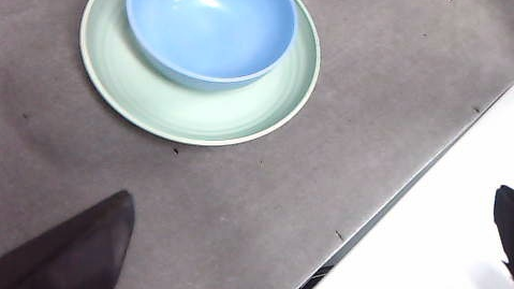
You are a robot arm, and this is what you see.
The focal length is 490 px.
> How far does the TCP still need to travel forward to reach the level of the blue bowl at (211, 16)? Tell me briefly.
38.0 centimeters forward.
> How much approach distance remains between the fingertips and the green plate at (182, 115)? Tell me briefly.
About 29.5 centimeters.
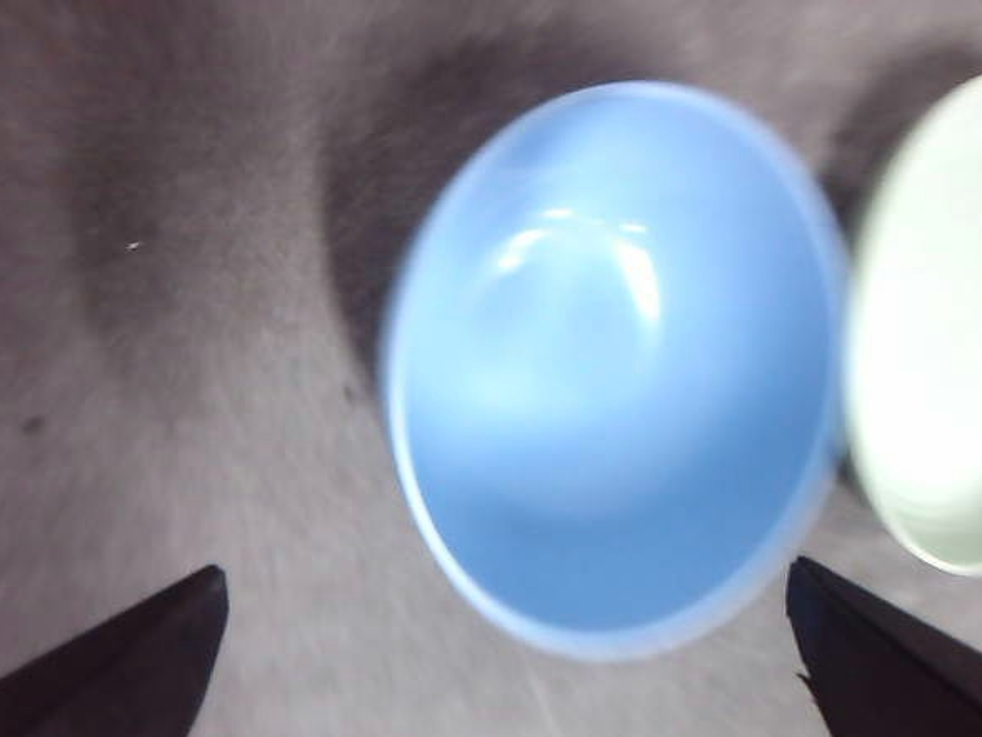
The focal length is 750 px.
> How far does the TCP still need to travel forward to reach the level of the green plate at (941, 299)? Tell me briefly.
19.6 centimeters forward.
> How much approach distance remains between the fingertips and the blue bowl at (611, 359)? Tell me briefly.
About 12.7 centimeters.
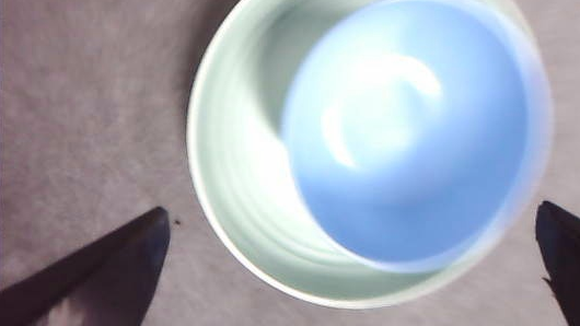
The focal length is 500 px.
> How far does the TCP still need to travel forward to reach the level of the blue bowl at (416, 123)? Tell me briefly.
17.2 centimeters forward.
